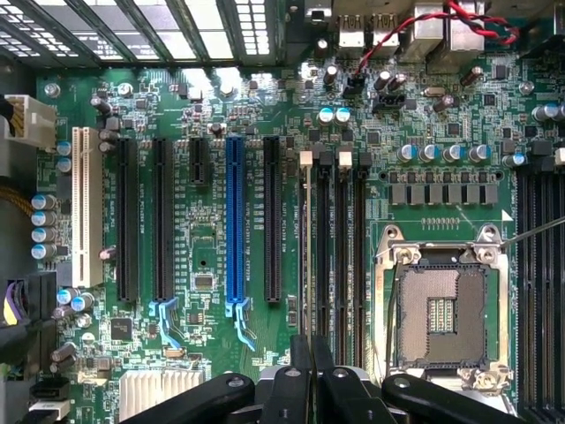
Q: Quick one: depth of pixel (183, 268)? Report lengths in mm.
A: 198
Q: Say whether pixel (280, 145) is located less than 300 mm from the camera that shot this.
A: Yes.
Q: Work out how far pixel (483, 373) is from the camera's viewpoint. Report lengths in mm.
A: 194
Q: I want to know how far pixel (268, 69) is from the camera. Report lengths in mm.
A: 199
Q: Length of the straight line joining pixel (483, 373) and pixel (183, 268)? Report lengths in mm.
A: 180
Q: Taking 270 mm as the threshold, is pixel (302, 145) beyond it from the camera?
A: No.
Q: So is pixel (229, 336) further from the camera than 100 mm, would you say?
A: Yes.
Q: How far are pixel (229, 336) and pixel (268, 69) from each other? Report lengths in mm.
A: 155
